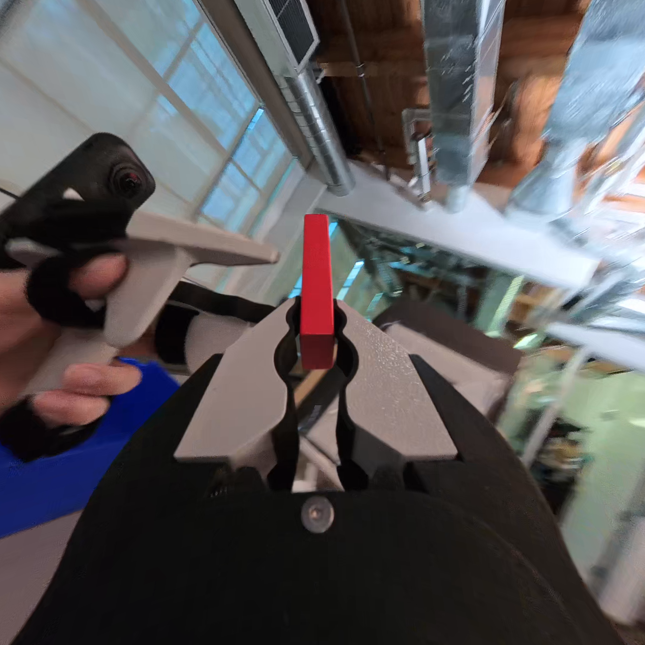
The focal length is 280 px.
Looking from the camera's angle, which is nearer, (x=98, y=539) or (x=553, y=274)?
(x=98, y=539)

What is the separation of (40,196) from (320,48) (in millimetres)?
3443

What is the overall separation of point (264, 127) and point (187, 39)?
966 millimetres

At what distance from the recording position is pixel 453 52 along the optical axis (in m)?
1.533

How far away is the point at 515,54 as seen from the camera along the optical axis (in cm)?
176.4

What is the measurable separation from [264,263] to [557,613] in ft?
0.389

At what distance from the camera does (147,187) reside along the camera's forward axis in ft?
0.680

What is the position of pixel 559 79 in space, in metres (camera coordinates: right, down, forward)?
(1.714, -1.755, 2.002)

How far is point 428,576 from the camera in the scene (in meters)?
0.043

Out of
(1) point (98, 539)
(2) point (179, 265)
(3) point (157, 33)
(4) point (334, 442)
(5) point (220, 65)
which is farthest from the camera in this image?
(5) point (220, 65)

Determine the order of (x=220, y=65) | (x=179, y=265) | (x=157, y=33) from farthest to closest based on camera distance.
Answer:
1. (x=220, y=65)
2. (x=157, y=33)
3. (x=179, y=265)

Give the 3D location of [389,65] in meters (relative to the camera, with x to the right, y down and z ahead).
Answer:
(0.536, -2.053, 2.212)

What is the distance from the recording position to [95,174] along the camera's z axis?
17.6 centimetres

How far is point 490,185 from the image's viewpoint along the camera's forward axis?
2809 mm

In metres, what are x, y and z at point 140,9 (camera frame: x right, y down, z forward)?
(-1.313, -2.261, 1.986)

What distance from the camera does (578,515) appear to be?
132.91 inches

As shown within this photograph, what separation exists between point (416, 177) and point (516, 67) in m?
1.119

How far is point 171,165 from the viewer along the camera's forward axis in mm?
2570

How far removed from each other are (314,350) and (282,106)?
3823 millimetres

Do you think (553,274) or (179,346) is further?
(553,274)

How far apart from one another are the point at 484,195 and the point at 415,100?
116.3 centimetres

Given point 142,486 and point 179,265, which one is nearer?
point 142,486

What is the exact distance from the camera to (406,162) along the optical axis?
328.9 centimetres
